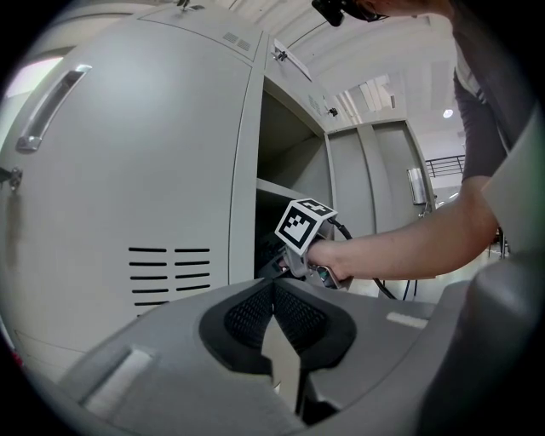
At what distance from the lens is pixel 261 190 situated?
9.13 inches

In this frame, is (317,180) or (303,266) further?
(317,180)

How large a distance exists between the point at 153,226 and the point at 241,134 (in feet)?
0.441

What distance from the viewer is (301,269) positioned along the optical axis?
0.631 feet

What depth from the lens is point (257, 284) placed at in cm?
9.4

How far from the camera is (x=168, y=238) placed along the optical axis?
3.32 inches

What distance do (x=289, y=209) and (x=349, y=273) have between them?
5.65 inches

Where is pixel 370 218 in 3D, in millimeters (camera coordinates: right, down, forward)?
(236, 4, 266)

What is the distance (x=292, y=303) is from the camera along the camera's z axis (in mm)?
78

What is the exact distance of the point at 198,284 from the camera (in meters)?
0.096

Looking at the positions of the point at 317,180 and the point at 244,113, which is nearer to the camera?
the point at 244,113

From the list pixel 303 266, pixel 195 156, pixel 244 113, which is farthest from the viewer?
pixel 303 266

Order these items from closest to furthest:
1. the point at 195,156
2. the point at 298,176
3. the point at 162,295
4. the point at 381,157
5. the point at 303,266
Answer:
1. the point at 162,295
2. the point at 195,156
3. the point at 303,266
4. the point at 381,157
5. the point at 298,176

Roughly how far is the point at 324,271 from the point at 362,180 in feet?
0.825

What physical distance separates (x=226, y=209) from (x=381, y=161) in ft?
1.207

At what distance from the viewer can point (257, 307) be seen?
80mm

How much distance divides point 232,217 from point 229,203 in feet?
0.046

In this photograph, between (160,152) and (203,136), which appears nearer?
(160,152)

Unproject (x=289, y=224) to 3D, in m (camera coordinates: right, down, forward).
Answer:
(0.027, 0.013, 0.209)

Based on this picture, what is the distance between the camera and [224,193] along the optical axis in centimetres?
12.1

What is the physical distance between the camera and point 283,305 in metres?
0.086

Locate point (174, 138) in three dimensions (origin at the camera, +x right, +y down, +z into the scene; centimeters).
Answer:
(-8.8, -7.1, 8.9)

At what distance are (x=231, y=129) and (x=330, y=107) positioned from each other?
0.643 metres
